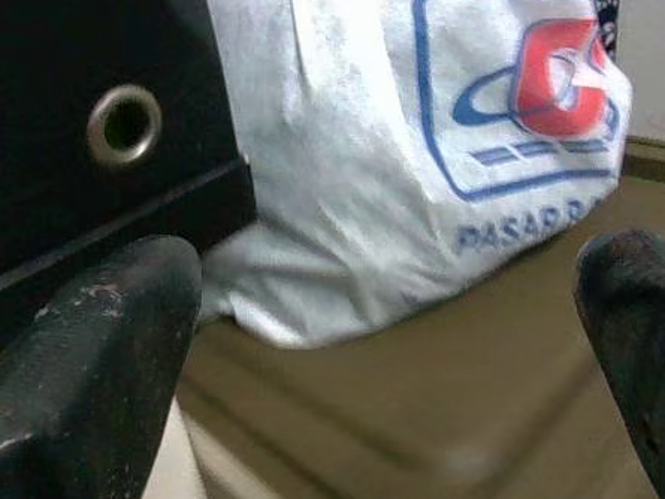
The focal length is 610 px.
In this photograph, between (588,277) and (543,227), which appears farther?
(543,227)

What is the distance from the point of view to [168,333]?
0.277 feet

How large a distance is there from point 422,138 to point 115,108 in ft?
0.421

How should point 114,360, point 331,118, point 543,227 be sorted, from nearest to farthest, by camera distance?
1. point 114,360
2. point 331,118
3. point 543,227

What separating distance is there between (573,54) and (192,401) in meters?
0.242

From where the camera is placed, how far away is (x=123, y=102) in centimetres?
20.0

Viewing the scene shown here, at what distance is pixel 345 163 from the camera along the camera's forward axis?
254 mm

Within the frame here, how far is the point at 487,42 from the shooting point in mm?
273

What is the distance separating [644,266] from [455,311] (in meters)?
0.222

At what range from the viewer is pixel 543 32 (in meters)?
0.281

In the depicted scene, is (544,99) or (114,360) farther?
(544,99)

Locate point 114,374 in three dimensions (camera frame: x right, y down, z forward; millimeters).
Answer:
(-24, 14, 68)

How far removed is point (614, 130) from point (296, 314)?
195mm

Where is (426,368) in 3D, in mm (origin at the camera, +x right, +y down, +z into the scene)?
(41, 52, 267)

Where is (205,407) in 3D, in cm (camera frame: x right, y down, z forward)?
(-5.3, 6.6, 25.7)

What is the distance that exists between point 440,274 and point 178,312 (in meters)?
0.199

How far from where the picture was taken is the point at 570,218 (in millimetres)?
319

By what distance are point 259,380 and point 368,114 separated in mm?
124

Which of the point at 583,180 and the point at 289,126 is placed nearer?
the point at 289,126

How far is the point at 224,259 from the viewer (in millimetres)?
275

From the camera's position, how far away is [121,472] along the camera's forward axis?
0.239 feet

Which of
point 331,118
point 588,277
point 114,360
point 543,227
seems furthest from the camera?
point 543,227

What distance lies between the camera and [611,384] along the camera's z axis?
0.090 metres
